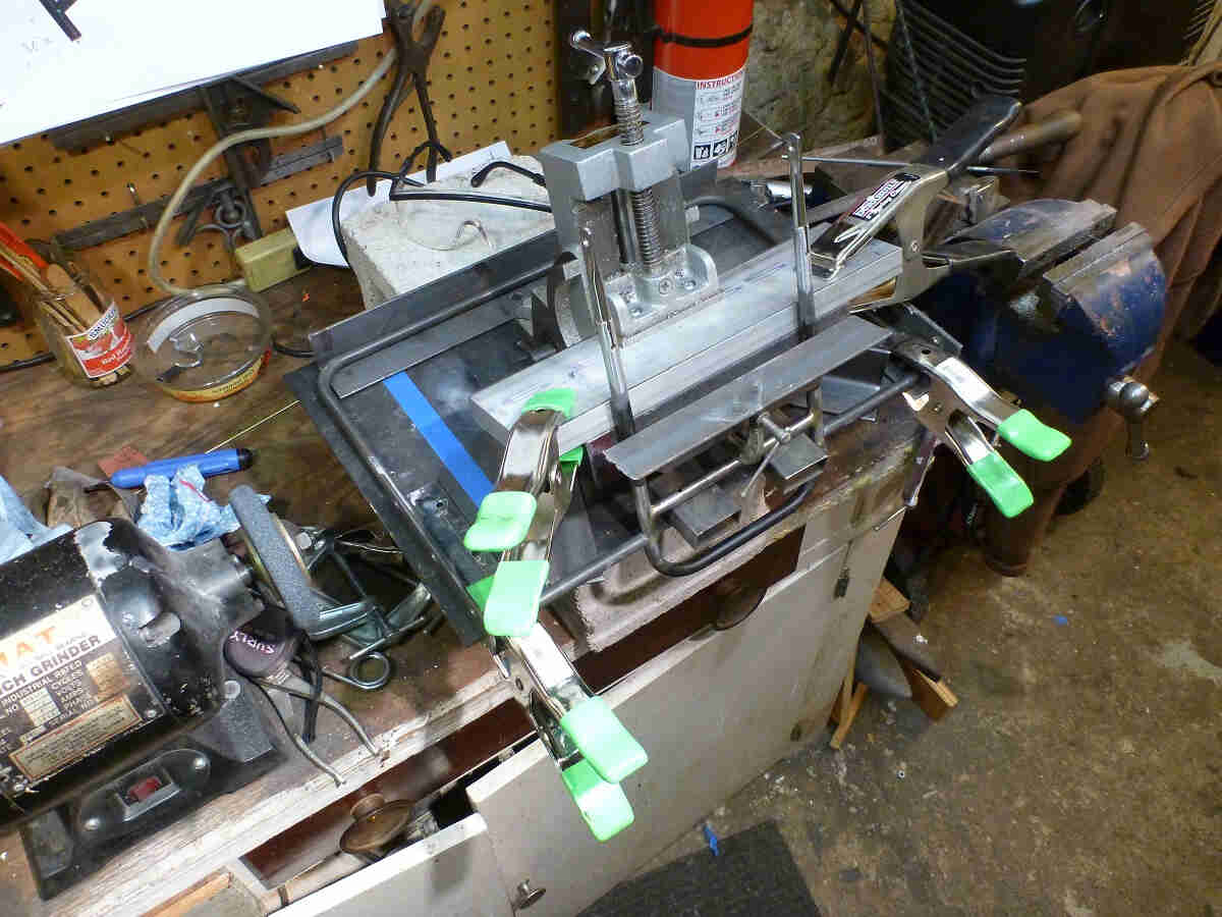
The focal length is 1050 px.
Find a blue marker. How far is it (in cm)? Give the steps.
Position in the image: (182, 461)
Endpoints: (110, 478), (253, 454)
Size in the image = √((253 − 110)² + (478 − 454)²) = 145 px
Real size ≈ 12.5 cm
Depth = focal length × real size / size in the image = 1050 × 12.5 / 145 = 90.5 cm
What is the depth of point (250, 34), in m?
0.900
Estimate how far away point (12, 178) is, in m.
0.930
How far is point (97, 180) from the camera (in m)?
0.970
